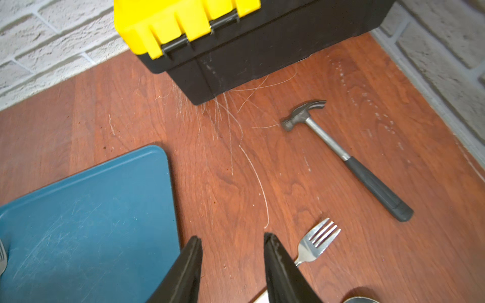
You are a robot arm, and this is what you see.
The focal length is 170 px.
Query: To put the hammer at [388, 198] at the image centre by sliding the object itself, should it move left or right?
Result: left
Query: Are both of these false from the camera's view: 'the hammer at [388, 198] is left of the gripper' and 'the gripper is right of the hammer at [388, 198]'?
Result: yes
